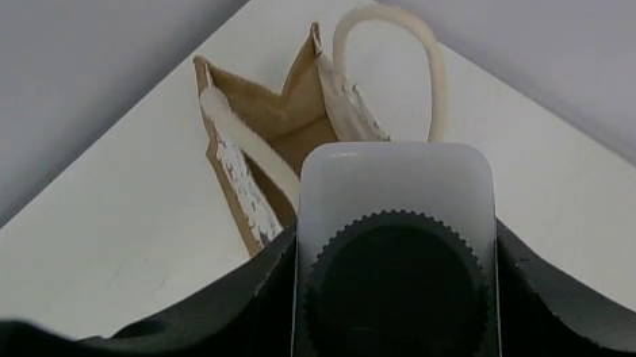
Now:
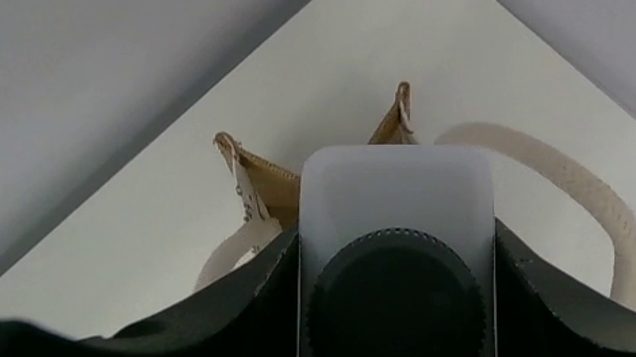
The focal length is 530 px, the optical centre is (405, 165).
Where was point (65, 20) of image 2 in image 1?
[68, 1]
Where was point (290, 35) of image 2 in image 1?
[225, 35]
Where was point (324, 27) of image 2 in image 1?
[250, 28]
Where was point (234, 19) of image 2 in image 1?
[181, 24]
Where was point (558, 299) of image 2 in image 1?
on the gripper
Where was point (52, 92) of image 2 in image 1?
[53, 61]
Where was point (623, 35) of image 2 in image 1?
[464, 8]
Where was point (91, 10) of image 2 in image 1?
out of view
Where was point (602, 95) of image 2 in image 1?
[463, 58]
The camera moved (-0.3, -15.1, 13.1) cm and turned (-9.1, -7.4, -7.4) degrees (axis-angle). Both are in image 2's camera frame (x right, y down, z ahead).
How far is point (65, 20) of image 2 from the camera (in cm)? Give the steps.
Match in image 1: (68, 1)
Lens distortion: small
With the camera's turn undone = (68, 1) rotated by (9.1, 7.4, 7.4) degrees = (167, -120)
Parallax in y = -120 - 20 = -140 px
Pixels from centre = -120 - 165 = -285 px
Depth = (focal length × move down - pixels from centre × move ahead) / parallax = (530 × (-15.1) - (-285) × 13.1) / (-140) = (-8003 - (-3733.5)) / (-140) = -4269.5 / (-140) = 30.5 cm
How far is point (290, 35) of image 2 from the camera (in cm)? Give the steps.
Match in image 1: (225, 35)
Lens distortion: small
With the camera's turn undone = (225, 35) rotated by (9.1, 7.4, 7.4) degrees = (315, -71)
Parallax in y = -71 - 35 = -106 px
Pixels from centre = -71 - 165 = -236 px
Depth = (focal length × move down - pixels from centre × move ahead) / parallax = (530 × (-15.1) - (-236) × 13.1) / (-106) = (-8003 - (-3091.6)) / (-106) = -4911.4 / (-106) = 46.3 cm
